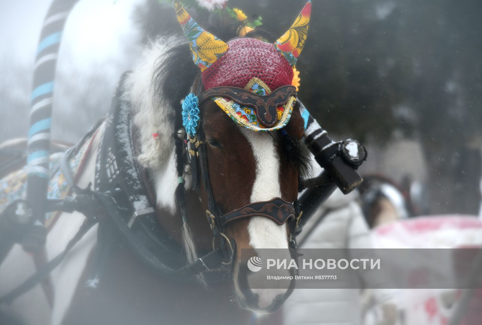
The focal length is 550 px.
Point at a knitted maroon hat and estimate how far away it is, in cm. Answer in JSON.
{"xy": [249, 65], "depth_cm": 132.7}
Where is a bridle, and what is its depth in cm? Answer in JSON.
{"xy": [202, 169], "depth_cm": 135.8}
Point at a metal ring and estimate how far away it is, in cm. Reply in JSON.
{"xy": [230, 248], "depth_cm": 131.4}
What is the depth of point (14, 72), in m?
2.013
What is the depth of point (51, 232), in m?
1.753
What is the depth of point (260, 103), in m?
1.289
